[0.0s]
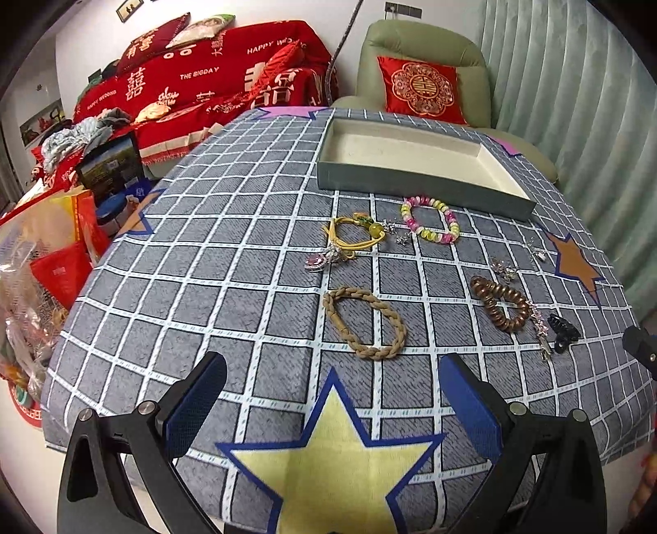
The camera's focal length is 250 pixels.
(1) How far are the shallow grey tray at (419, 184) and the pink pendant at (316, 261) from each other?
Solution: Around 153 mm.
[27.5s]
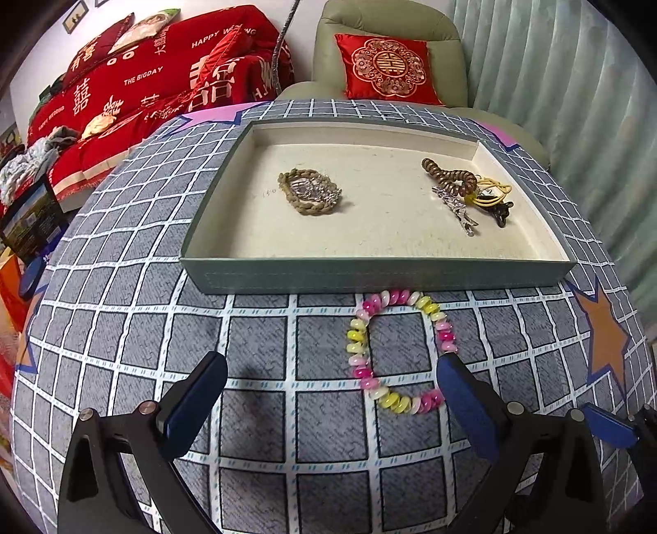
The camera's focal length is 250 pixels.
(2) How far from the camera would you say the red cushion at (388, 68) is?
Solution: It's about 719 mm away.
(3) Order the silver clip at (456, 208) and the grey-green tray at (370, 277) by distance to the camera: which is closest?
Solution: Closer: the grey-green tray
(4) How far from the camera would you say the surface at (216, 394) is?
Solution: Around 95 mm.
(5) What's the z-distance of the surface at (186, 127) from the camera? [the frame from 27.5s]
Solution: The surface at (186, 127) sits about 331 mm away.
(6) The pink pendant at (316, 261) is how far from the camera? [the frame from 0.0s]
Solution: 199 mm, roughly.
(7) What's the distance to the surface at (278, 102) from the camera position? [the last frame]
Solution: It's about 394 mm away.
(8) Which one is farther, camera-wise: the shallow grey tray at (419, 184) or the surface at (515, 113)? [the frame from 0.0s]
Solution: That's the surface at (515, 113).
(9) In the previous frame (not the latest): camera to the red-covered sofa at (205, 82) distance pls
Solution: It's 1129 mm away.
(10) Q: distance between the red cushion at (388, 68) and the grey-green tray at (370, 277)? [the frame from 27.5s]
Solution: Somewhere around 1040 mm.
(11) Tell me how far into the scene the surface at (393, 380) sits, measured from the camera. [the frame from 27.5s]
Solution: About 123 mm from the camera.
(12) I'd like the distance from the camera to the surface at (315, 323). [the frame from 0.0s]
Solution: Maybe 172 mm.
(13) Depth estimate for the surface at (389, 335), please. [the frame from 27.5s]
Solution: Looks like 138 mm.
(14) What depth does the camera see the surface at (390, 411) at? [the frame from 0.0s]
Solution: The camera is 136 mm from the surface at (390, 411).
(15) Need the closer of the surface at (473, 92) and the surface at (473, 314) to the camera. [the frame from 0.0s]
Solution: The surface at (473, 314) is the nearer one.
